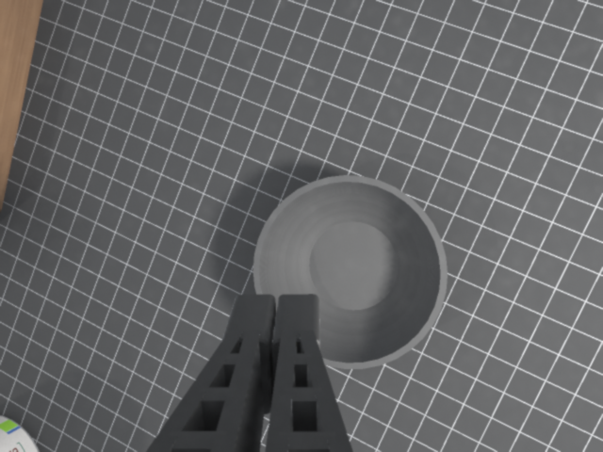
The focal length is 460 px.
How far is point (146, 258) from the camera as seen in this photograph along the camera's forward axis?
10.83 inches

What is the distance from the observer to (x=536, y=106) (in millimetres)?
227

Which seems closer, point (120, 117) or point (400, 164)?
point (400, 164)

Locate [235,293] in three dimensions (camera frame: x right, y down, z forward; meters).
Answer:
(-0.038, 0.039, 0.263)

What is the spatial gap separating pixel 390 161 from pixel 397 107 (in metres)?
0.028

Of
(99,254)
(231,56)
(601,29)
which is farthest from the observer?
(99,254)

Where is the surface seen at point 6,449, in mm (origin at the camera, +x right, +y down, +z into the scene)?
(-176, 133, 274)

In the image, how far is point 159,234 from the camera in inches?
10.74

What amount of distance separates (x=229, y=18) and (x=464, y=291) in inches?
7.79

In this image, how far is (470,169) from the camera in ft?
0.768

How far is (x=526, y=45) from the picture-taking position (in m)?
0.227

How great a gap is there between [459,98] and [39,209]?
259 millimetres

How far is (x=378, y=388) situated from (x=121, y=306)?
159mm

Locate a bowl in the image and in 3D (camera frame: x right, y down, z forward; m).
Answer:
[356, 266], at (0.029, 0.022, 0.244)

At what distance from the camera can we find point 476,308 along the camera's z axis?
9.25 inches

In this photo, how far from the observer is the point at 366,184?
0.699 feet

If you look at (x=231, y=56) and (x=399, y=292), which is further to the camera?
(x=231, y=56)

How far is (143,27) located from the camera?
0.272 metres
